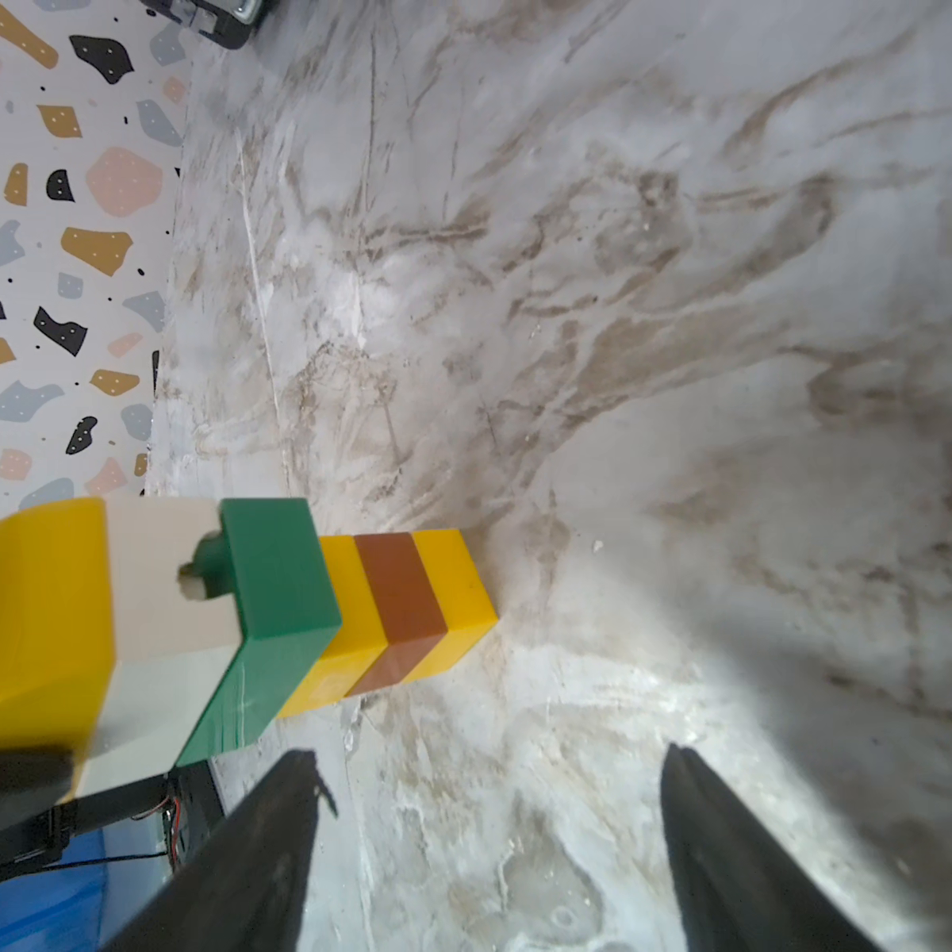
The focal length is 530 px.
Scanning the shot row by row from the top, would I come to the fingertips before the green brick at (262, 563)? No
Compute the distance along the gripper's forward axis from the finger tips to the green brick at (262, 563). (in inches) Roughly 1.1 inches
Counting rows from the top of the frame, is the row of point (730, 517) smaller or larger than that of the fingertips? Smaller
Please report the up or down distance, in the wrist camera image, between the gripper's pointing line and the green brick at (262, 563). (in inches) Up by 0.9 inches
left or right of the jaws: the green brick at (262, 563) Left
